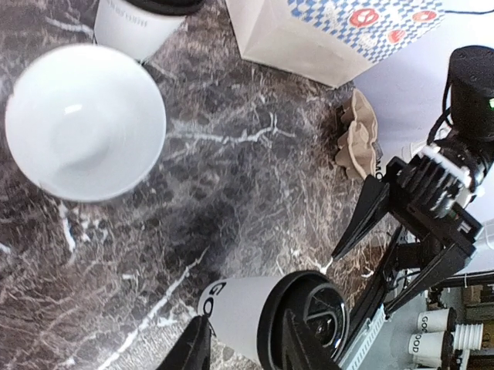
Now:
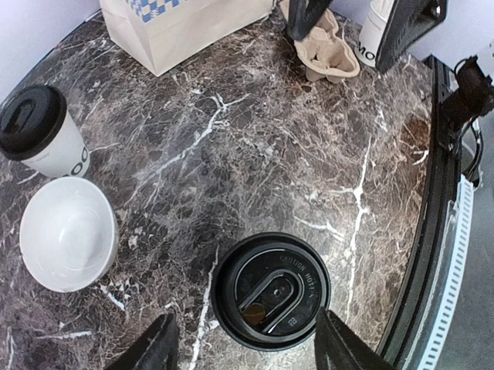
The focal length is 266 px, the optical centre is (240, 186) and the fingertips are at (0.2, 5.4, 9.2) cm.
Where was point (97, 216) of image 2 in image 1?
[123, 130]
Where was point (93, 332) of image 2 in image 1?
[12, 252]
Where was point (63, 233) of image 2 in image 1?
[74, 110]
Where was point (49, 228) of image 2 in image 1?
[66, 88]
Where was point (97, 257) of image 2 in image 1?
[84, 171]
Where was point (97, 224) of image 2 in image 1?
[115, 138]
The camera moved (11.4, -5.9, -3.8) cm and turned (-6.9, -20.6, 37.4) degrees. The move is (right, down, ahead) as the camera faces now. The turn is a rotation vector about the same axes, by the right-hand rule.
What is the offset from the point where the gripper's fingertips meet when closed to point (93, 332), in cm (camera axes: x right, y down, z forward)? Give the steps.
In image 1: (12, 252)
Lens distortion: too large to triangulate
Estimated depth ≈ 23.9 cm
Right of the camera ≈ -16.9 cm
Down from the camera ≈ 16.8 cm
Offset = (right, down, depth) - fingertips = (-16.9, 16.8, 23.9) - (0.2, 5.4, 9.2) = (-17.1, 11.4, 14.7) cm
Would the fingertips close on that exact spot? no
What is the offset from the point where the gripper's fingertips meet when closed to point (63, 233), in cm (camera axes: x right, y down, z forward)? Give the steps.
In image 1: (74, 110)
Lens distortion: too large to triangulate
Estimated depth ≈ 25.5 cm
Right of the camera ≈ -20.4 cm
Down from the camera ≈ 5.5 cm
Offset = (right, down, depth) - fingertips = (-20.4, 5.5, 25.5) - (0.2, 5.4, 9.2) = (-20.6, 0.1, 16.3) cm
Would the fingertips close on that exact spot? no
